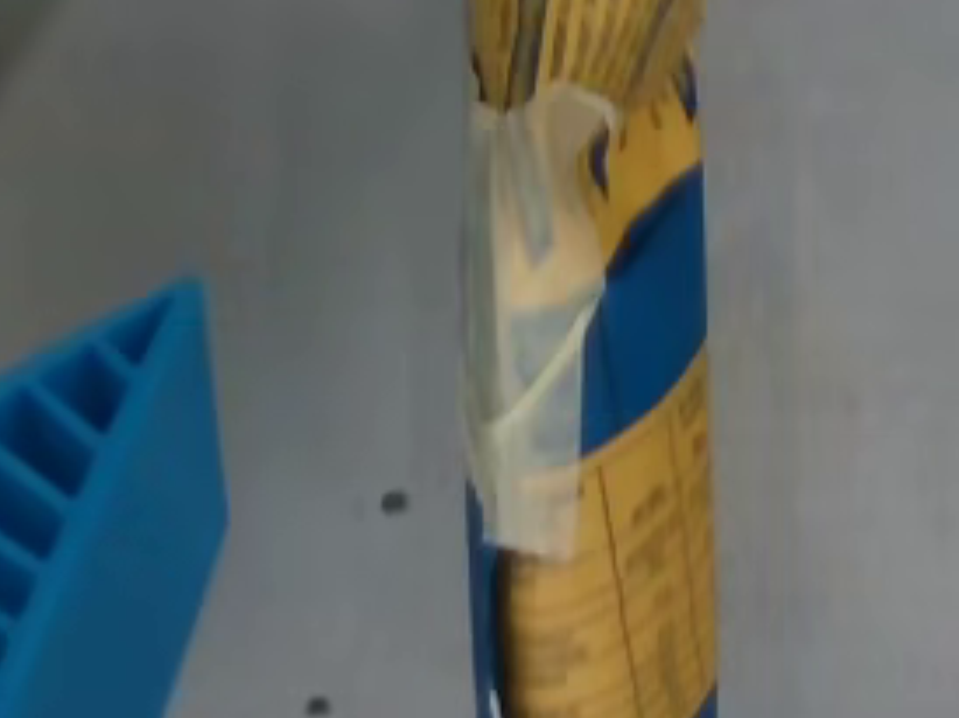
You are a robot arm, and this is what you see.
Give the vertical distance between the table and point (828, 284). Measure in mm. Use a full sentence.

Relative to the table, the height of point (828, 284) is 0 mm.

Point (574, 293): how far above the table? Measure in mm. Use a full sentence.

Point (574, 293) is 36 mm above the table.

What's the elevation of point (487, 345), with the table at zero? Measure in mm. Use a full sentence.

Measured up from the table, point (487, 345) is at 36 mm.

